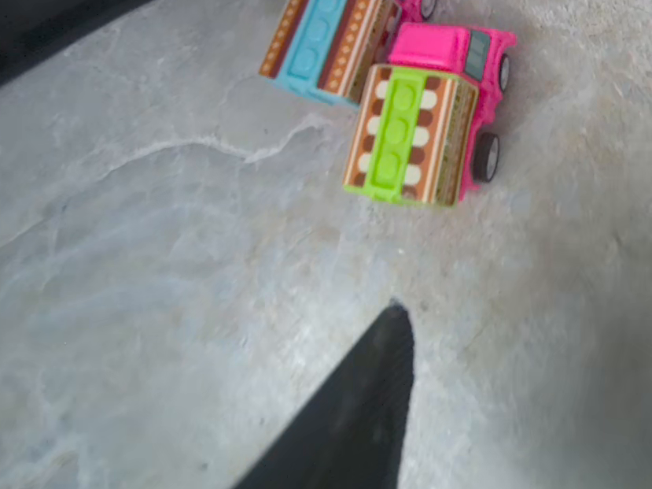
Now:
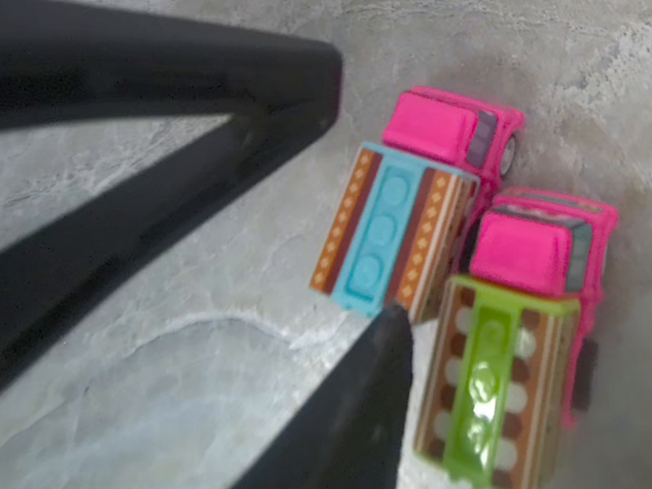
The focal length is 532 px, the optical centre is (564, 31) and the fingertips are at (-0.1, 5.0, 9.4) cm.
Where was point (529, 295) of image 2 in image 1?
[433, 69]
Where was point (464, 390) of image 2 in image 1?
[381, 136]
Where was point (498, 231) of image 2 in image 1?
[411, 31]
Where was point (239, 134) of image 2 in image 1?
out of view
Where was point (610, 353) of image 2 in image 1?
[509, 146]
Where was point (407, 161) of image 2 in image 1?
out of view
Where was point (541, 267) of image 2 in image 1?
[444, 51]
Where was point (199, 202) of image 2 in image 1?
out of view
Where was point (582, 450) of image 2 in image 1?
[485, 217]
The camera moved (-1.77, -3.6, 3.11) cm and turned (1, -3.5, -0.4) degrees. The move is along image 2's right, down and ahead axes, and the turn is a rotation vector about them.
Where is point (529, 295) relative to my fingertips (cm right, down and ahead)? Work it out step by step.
Same point in image 1: (433, 69)
Lens distortion: small
With the camera's turn undone = (433, 69) rotated by (-1, 3.5, 0.4) degrees = (467, 77)
Shift in y = 77 - 295 = -218 px
Pixels from centre = 77 - 31 = 46 px
Depth = (focal length * move down - pixels from centre * move ahead) / shift = (532 * (-3.6) - 46 * 3.11) / (-218) = (-1915.2 - 143.06) / (-218) = -2058.26 / (-218) = 9.4 cm
Right of the camera: about -0.6 cm
Down from the camera: about 4.4 cm
From the fingertips = (right, down, depth) - fingertips = (-0.6, 4.4, 9.4) - (-0.1, 5.0, 9.4) = (-0.5, -0.6, 0.0) cm
Would closing now pinch that exact spot? yes
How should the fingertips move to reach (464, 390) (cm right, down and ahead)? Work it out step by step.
Same point in image 1: (381, 136)
Lens distortion: small
With the camera's turn undone = (381, 136) rotated by (-1, 3.5, 0.4) degrees = (415, 142)
Shift in y = 142 - 390 = -248 px
Pixels from centre = 142 - 31 = 111 px
Depth = (focal length * move down - pixels from centre * move ahead) / shift = (532 * (-3.6) - 111 * 3.11) / (-248) = (-1915.2 - 345.21) / (-248) = -2260.41 / (-248) = 9.1 cm
Right of the camera: about -1.7 cm
Down from the camera: about 5.8 cm
From the fingertips = (right, down, depth) - fingertips = (-1.7, 5.8, 9.1) - (-0.1, 5.0, 9.4) = (-1.6, 0.8, -0.3) cm
Would closing now pinch that exact spot? yes
